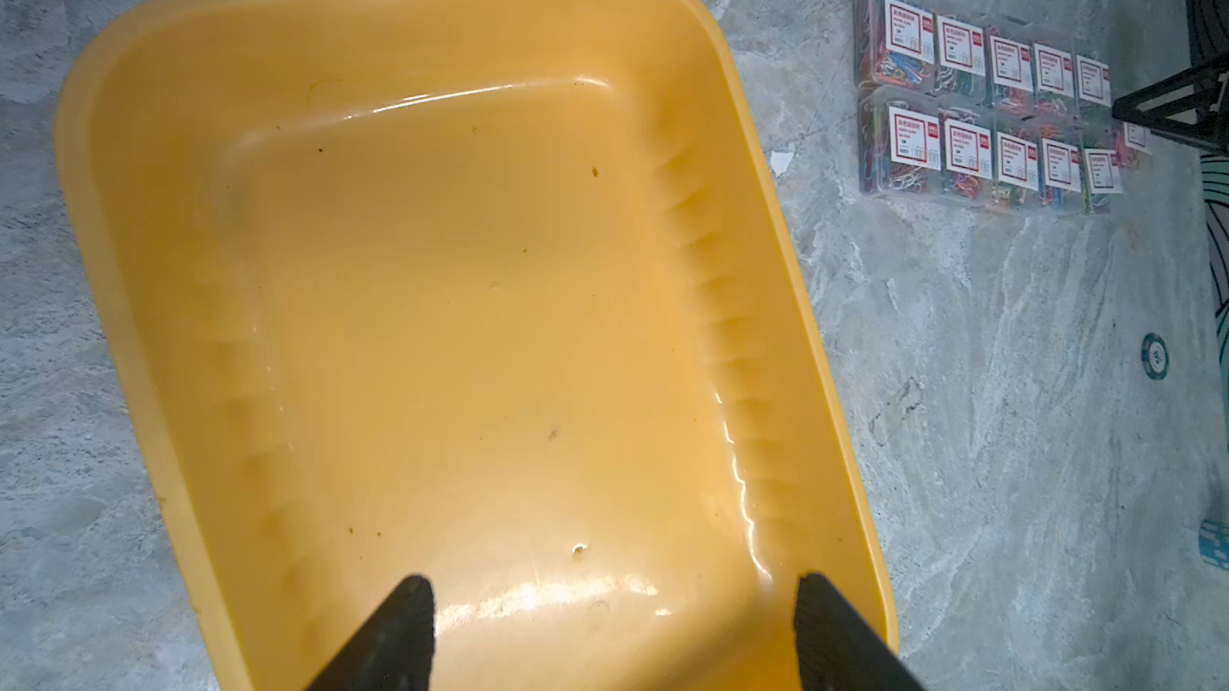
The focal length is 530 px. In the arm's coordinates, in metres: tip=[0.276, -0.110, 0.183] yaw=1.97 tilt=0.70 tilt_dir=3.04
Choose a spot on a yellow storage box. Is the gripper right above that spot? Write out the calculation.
Yellow storage box: at (455, 302)
Where the gripper would land: (476, 452)
Error right in the picture: about -0.013 m
Error up in the picture: about 0.067 m
Picture right, in the arm's axes = (cos(yaw), sin(yaw)) = (cos(1.97), sin(1.97)) = (-0.389, 0.921)
Picture up, in the arm's axes = (-sin(yaw), cos(yaw)) = (-0.921, -0.389)
Move = error right * picture right + error up * picture up = -0.013 * (-0.389, 0.921) + 0.067 * (-0.921, -0.389) = (-0.057, -0.038) m
Goal = tip + move = (0.276, -0.110) + (-0.057, -0.038) = (0.219, -0.148) m
Distance to move = sqrt((-0.057)^2 + (-0.038)^2) = 0.069 m
Lined up (within 0.02 m)? 0.069 >= 0.02, so no
